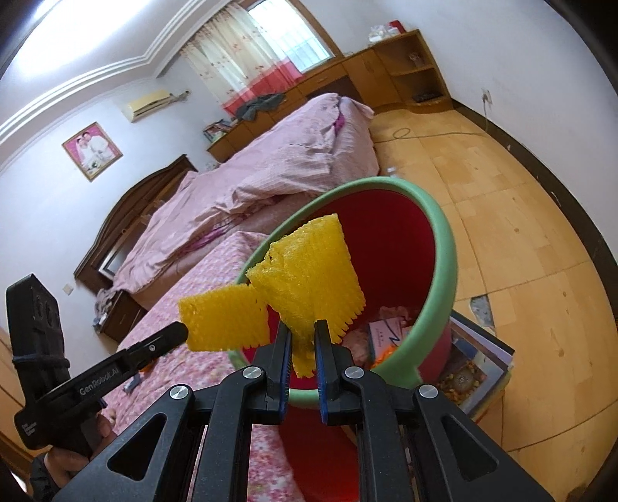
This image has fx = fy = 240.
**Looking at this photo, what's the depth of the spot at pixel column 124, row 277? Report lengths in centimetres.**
159.3cm.

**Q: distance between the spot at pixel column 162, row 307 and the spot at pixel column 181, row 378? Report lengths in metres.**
0.283m.

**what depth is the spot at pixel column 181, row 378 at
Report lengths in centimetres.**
26.5cm.

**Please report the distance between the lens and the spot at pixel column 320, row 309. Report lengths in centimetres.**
12.7cm.

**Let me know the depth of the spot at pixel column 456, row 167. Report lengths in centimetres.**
105.3cm.

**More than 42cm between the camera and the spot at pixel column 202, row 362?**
No.

